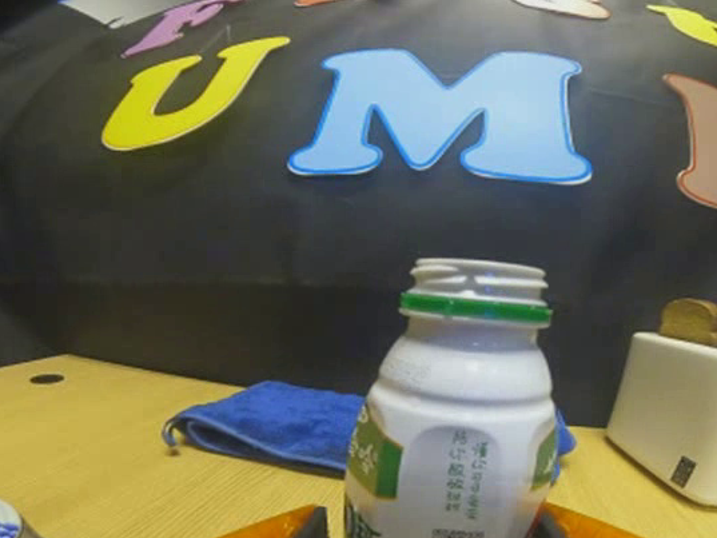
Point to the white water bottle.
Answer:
[453, 467]

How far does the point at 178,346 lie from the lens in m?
0.581

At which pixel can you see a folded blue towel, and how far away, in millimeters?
[273,421], 319 millimeters

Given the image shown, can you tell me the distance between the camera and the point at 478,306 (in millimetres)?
94

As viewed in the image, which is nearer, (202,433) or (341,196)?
(202,433)

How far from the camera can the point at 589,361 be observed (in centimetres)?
41.8

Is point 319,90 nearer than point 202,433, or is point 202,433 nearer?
point 202,433

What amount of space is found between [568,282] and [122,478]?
501mm

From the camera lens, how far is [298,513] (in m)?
0.112

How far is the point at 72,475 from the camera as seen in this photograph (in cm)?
20.9

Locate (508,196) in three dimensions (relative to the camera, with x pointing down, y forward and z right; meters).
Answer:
(-0.107, 0.454, 0.171)

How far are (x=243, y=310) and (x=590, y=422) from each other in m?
0.494

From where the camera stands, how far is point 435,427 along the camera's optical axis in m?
0.086

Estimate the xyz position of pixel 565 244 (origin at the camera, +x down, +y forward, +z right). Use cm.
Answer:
(-4.6, 43.4, 23.8)

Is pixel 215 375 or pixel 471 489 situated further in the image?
pixel 215 375

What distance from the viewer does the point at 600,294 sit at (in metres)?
0.419

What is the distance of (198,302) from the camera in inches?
22.46

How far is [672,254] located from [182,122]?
77.1 cm

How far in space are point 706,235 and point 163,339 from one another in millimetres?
819
